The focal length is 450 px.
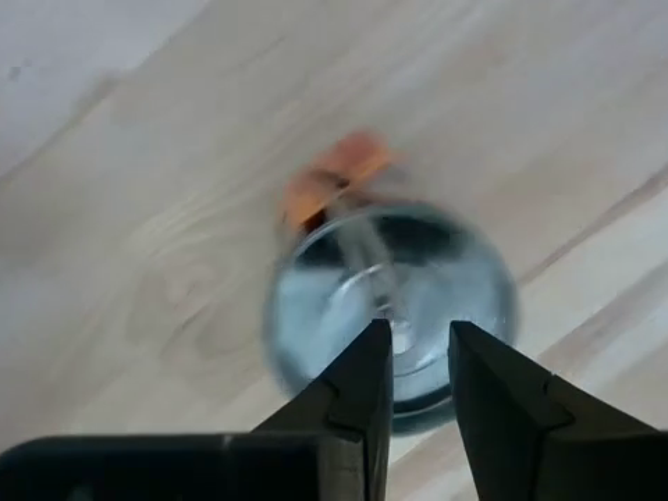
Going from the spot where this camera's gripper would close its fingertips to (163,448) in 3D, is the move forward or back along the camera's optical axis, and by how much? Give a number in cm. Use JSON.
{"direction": "back", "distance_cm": 7.1}

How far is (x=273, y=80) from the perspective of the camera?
7.71 inches

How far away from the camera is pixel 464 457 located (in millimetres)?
264

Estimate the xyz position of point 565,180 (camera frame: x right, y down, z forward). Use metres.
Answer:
(0.116, -0.035, 0.215)

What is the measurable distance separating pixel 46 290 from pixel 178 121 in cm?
10.1

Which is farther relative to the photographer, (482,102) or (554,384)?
(482,102)

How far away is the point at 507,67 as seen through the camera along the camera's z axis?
0.650 feet

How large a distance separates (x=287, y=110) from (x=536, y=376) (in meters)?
0.16

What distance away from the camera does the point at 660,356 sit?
0.822 feet

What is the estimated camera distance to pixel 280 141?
204 millimetres

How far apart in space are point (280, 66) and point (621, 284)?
0.687 feet

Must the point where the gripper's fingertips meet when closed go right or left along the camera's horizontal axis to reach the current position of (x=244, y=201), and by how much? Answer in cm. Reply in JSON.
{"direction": "left", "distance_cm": 6.1}

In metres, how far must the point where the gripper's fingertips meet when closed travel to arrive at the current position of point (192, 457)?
0.08

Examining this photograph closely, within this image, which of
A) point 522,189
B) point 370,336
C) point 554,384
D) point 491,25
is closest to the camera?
point 554,384

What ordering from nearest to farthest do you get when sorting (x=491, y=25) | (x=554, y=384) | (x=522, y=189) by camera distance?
1. (x=554, y=384)
2. (x=491, y=25)
3. (x=522, y=189)

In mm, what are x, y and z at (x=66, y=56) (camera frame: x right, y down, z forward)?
(-107, -78, 190)

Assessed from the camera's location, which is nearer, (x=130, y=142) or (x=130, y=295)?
(x=130, y=142)

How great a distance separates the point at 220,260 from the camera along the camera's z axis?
0.719 feet

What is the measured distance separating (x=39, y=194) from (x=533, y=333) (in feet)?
0.82

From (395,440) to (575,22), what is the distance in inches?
9.16

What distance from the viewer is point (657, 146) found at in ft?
0.70

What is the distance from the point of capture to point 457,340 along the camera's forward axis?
9.3cm

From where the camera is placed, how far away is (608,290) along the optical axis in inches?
9.25

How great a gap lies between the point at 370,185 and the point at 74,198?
131 mm

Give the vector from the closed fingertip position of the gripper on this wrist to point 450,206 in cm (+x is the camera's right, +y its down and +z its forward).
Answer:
(3.7, -4.2, 10.9)

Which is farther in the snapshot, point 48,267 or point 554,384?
point 48,267

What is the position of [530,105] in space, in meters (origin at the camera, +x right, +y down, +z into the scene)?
(0.092, -0.068, 0.203)
